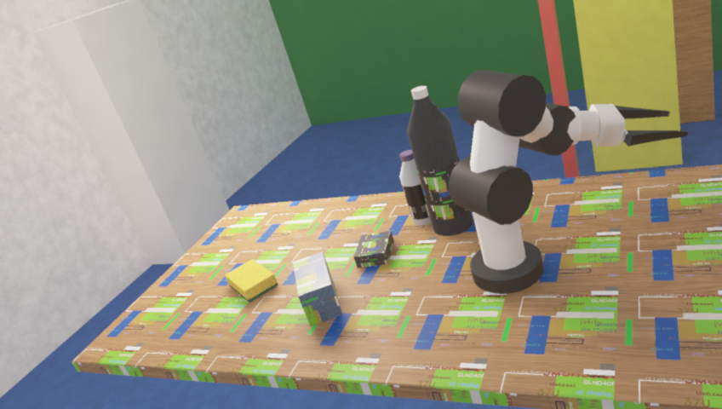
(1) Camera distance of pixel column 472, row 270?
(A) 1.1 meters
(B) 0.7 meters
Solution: A
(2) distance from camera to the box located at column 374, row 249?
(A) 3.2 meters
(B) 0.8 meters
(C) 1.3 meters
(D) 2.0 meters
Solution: C
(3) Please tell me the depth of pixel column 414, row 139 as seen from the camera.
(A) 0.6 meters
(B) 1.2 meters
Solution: B
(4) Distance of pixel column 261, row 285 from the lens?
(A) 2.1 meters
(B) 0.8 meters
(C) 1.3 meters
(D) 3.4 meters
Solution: C
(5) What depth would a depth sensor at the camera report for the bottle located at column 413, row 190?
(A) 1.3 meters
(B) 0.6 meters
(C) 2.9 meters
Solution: A
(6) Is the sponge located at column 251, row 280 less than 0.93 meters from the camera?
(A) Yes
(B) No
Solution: B
